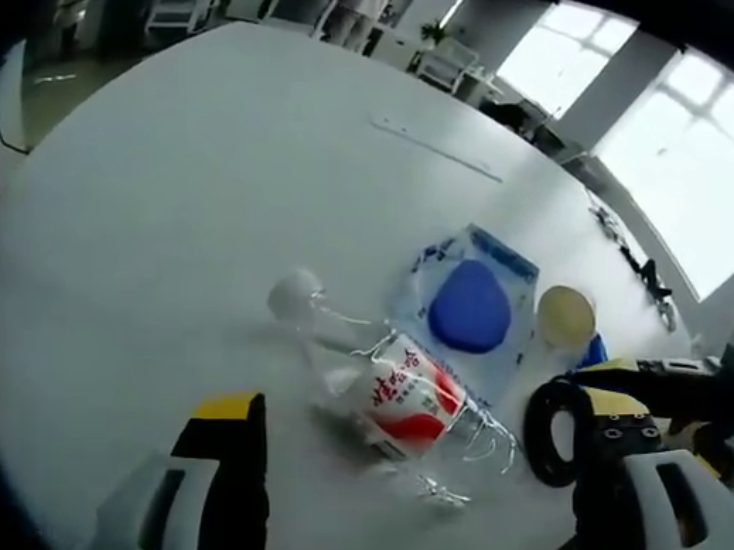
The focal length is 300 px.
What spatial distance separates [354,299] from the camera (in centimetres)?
22.1

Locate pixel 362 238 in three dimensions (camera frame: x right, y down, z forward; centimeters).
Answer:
(-0.4, -3.2, 26.5)

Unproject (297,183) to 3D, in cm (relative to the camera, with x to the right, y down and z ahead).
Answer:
(-6.8, -8.7, 27.4)

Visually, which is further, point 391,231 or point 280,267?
point 391,231

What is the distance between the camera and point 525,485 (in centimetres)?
16.7

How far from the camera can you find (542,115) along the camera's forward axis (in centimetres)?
217.7

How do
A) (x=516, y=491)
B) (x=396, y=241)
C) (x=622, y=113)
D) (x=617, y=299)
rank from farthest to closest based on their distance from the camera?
(x=622, y=113), (x=617, y=299), (x=396, y=241), (x=516, y=491)

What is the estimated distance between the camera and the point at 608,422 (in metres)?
0.059

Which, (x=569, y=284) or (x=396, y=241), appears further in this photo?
(x=569, y=284)

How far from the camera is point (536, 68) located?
267.1cm

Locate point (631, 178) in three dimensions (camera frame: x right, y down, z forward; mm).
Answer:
(2218, -834, 1709)

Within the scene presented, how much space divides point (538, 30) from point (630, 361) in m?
4.681

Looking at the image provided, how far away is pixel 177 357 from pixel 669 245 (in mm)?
2709

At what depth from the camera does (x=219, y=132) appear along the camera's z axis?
274 millimetres

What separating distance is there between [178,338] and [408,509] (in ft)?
0.546

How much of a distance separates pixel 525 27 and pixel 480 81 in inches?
67.46

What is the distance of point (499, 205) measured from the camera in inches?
17.79

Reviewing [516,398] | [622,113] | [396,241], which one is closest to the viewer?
[516,398]

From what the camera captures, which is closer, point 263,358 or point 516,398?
point 263,358

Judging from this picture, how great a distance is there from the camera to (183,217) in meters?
0.197

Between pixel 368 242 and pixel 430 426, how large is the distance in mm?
173

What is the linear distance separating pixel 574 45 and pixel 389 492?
4175mm

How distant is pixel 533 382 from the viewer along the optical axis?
9.42 inches
